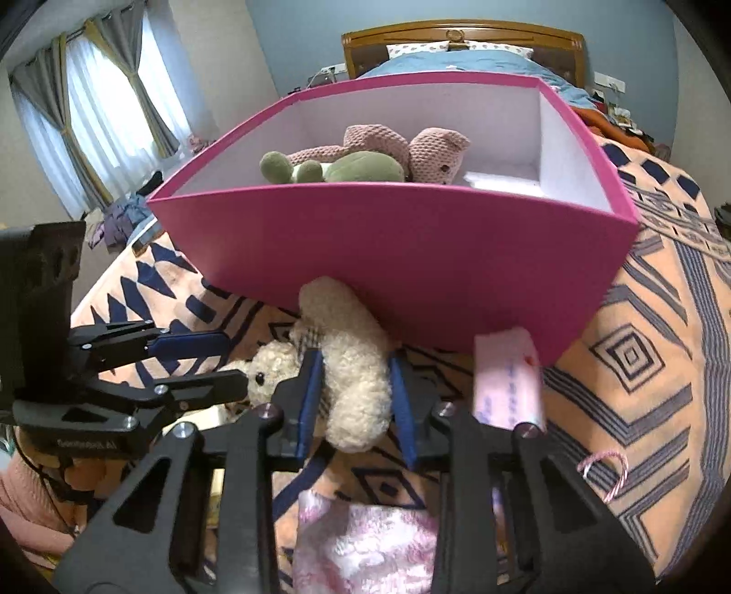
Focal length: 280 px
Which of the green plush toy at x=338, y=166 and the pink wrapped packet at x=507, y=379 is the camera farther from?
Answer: green plush toy
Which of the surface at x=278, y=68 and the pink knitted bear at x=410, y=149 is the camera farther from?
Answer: surface at x=278, y=68
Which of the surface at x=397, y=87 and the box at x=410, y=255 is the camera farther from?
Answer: surface at x=397, y=87
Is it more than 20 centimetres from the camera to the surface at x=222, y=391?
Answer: no
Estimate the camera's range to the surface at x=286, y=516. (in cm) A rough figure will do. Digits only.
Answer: 11
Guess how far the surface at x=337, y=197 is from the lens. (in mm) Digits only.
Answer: 96
